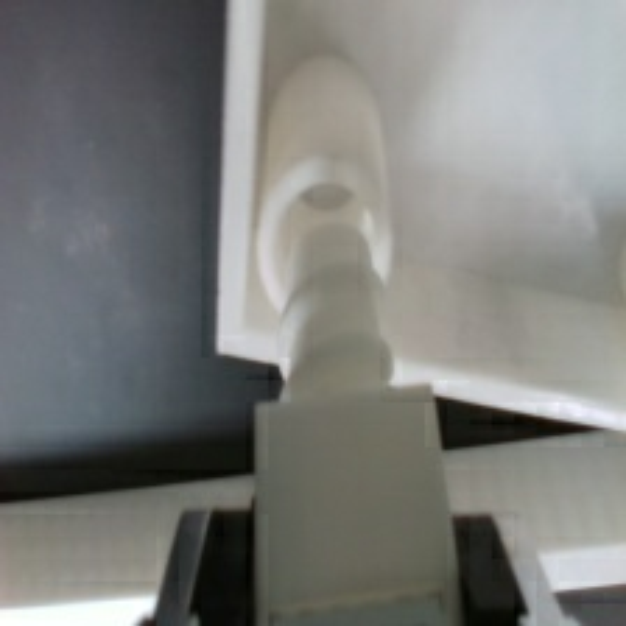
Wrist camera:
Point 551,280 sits 14.9 cm from the camera.
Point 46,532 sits 20.2 cm from the camera.
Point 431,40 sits 11.5 cm from the camera.
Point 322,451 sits 7.3 cm from the camera.
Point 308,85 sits 11.0 cm from the camera.
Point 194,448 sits 19.5 cm from the camera.
